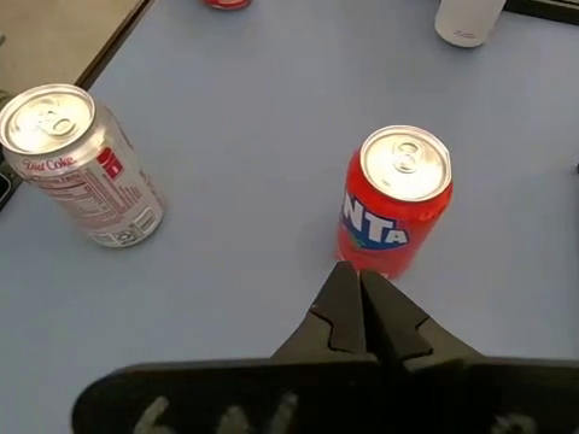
the red Fanta can at x=397, y=198 camera depth = 0.21 m
closer to viewer the spot at pixel x=68, y=400 vs the spot at pixel x=554, y=252 = the spot at pixel x=68, y=400
depth order the spot at pixel x=168, y=355 vs the spot at pixel x=118, y=398 - farther = the spot at pixel x=168, y=355
